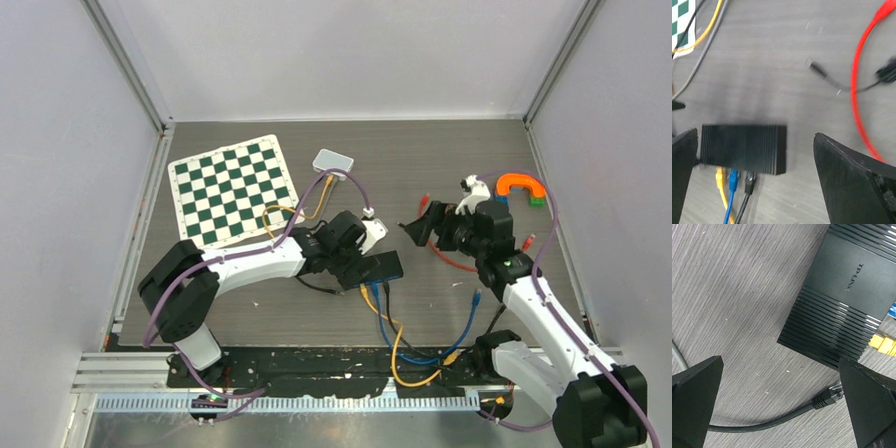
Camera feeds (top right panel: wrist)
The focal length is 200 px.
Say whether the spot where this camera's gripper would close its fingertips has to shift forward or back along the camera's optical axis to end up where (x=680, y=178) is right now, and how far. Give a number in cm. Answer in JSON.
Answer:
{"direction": "back", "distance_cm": 3.9}

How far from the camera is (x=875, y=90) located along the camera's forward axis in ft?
0.812

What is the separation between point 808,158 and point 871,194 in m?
0.195

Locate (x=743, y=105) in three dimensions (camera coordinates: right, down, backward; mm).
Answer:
(-66, -11, -323)

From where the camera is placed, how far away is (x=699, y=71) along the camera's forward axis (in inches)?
14.81

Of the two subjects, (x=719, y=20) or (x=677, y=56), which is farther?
(x=677, y=56)

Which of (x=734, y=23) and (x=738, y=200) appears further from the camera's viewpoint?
(x=734, y=23)

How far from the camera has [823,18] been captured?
0.284 metres

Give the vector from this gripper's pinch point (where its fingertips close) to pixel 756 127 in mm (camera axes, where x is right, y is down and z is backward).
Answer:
(-16, 4, -129)

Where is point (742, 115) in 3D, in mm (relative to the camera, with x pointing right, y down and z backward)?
(-67, 6, -321)

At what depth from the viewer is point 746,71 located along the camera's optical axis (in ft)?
1.075

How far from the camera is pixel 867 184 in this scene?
7.9cm

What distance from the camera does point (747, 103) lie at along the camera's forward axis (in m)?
0.320

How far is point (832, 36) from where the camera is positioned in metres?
0.276

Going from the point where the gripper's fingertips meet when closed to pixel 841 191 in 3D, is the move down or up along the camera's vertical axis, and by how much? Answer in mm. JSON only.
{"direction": "down", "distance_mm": 21}

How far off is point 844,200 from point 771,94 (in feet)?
0.725

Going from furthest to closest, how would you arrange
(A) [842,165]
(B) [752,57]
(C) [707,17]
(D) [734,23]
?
(C) [707,17] → (D) [734,23] → (B) [752,57] → (A) [842,165]

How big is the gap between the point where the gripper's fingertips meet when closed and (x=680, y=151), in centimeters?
5.4

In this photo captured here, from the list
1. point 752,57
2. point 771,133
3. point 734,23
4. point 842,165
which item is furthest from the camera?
point 734,23

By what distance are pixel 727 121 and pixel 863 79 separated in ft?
0.699

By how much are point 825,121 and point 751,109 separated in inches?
4.58

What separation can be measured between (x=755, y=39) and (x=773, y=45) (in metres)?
0.038

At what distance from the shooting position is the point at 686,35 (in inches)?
15.86

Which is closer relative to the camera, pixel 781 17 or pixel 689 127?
pixel 781 17

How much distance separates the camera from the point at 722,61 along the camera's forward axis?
0.354m

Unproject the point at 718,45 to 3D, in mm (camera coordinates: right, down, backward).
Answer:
(-122, -125, -362)

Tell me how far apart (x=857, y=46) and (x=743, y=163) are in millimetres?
212
